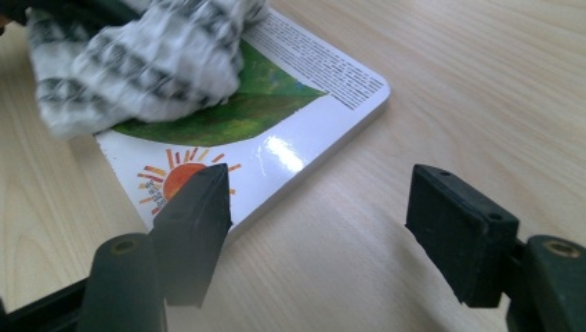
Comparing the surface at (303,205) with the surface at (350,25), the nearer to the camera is the surface at (303,205).
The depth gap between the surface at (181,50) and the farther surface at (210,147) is 23 mm.
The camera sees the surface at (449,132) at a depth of 139 mm.
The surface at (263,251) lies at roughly 125 mm from the camera.
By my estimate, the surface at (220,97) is 145 mm from the camera.
